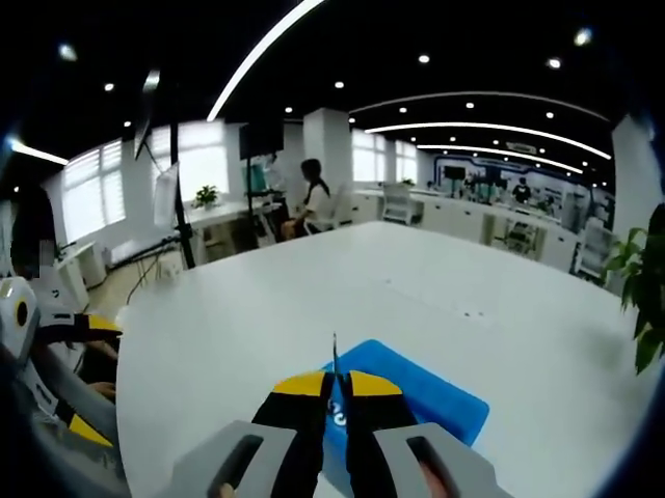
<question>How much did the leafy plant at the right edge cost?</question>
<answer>The photo can't show what the plant cost, so I can't tell.</answer>
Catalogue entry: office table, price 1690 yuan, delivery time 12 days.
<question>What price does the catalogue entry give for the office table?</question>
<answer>1690 yuan</answer>
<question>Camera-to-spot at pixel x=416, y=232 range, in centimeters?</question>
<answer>Approximately 92 cm.</answer>
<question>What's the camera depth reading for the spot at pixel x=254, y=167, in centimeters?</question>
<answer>Approximately 164 cm.</answer>
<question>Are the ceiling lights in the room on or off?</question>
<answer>They are on.</answer>
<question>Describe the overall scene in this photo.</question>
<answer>A gripper with yellow and black tips reaches over a large white table with a flat blue object on it. Behind it is a bright open office with desks, chairs, plants and a few people, under a black ceiling with strip lights and spotlights.</answer>
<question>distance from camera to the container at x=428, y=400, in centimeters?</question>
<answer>Approximately 19 cm.</answer>
